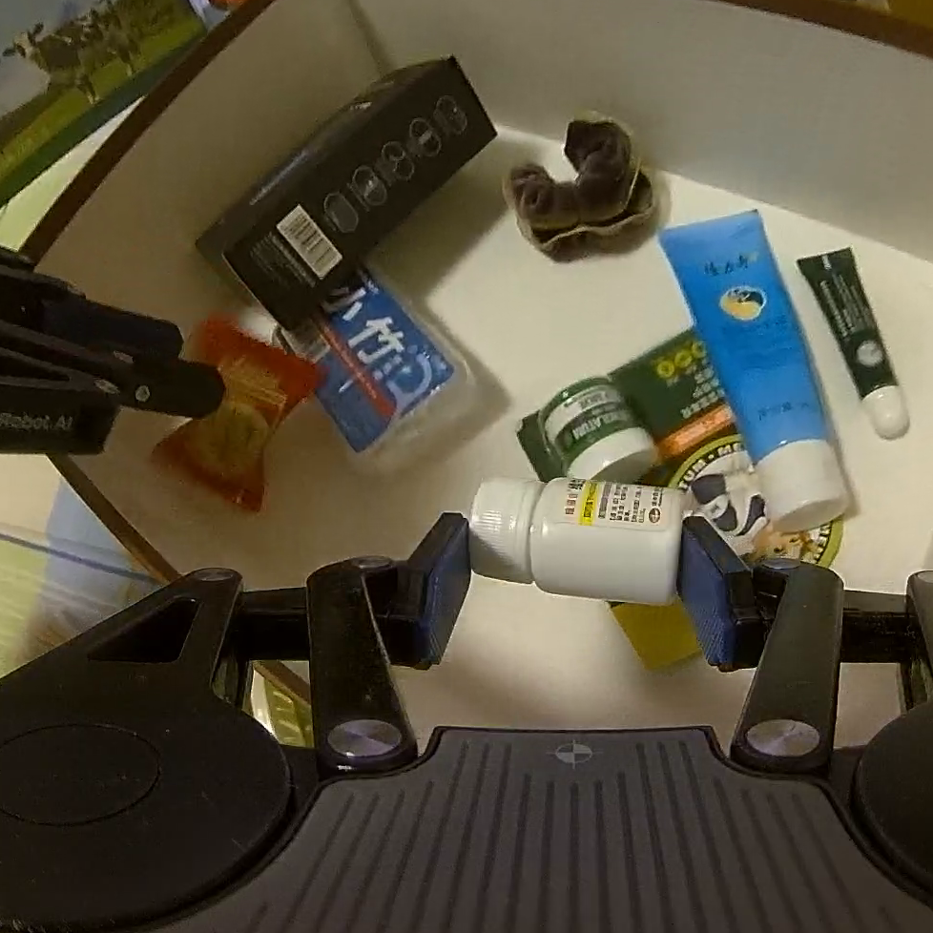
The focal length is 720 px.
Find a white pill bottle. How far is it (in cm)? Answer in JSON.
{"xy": [576, 538], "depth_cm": 13.6}
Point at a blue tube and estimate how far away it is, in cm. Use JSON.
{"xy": [725, 267], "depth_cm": 29.0}
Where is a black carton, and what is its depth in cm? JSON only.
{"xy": [407, 134], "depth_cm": 28.1}
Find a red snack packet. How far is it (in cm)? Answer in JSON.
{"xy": [221, 448], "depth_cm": 25.8}
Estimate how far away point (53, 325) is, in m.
0.190
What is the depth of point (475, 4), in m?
0.284
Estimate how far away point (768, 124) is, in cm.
26.5
